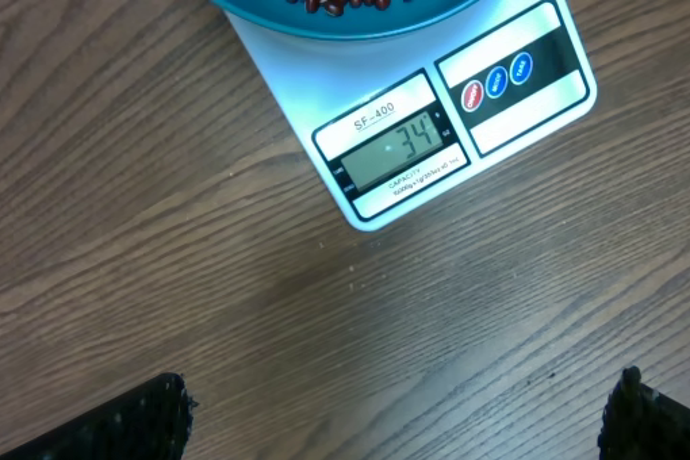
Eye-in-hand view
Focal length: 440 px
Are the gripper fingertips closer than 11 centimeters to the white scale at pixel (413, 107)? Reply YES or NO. NO.
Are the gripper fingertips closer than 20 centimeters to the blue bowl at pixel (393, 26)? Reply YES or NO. YES.
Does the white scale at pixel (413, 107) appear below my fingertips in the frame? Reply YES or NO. NO.
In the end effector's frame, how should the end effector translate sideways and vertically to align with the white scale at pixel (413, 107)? 0.5 centimeters right, 3.6 centimeters up.
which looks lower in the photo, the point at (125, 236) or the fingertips The fingertips.
